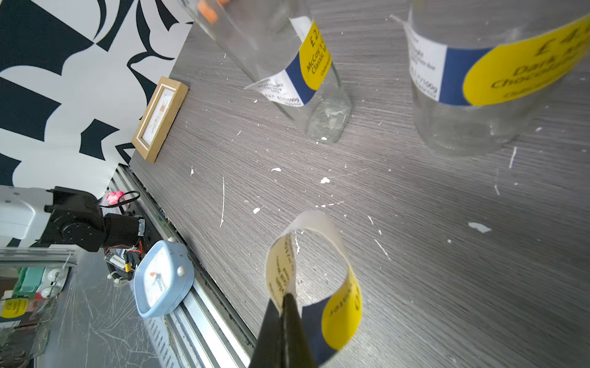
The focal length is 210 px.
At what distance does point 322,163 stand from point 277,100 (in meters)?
0.093

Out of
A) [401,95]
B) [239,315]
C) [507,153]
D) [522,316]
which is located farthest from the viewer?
[239,315]

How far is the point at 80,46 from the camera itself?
49.5 cm

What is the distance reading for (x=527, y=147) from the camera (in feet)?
0.509

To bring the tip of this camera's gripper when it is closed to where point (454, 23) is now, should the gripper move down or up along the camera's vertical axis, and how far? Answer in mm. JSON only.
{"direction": "up", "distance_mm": 110}

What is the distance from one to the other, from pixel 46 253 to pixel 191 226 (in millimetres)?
562

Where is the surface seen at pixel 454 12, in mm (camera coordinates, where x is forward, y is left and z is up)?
(79, -65, 62)

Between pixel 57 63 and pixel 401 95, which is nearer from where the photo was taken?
pixel 401 95

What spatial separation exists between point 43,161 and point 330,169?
2.355ft

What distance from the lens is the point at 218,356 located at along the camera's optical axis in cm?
26.1

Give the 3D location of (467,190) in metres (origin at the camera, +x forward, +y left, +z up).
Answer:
(0.168, -0.150, -0.004)

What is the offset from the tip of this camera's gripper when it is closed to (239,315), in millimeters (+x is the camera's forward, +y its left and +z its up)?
(165, 57, -102)

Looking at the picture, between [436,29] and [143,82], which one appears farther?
[143,82]

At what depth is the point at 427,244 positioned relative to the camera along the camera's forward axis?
173 millimetres

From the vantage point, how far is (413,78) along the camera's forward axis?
12.7cm

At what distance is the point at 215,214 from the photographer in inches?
13.09

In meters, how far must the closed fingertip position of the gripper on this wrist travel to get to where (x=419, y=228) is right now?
0.145

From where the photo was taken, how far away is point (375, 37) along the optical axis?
25.1 centimetres

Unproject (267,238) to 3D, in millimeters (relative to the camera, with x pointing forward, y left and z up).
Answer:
(265, 22, -64)

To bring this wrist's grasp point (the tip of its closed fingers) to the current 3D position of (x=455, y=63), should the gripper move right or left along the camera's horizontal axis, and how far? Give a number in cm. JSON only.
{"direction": "right", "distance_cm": 7.6}

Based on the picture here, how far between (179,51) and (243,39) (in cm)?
64.6

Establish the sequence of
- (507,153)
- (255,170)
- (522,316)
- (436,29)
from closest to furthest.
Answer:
1. (436,29)
2. (522,316)
3. (507,153)
4. (255,170)

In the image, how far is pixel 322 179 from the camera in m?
0.243

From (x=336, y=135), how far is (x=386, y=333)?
0.608 feet

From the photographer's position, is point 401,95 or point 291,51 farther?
point 401,95

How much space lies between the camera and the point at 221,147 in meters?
0.370

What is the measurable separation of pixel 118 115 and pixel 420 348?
780 millimetres
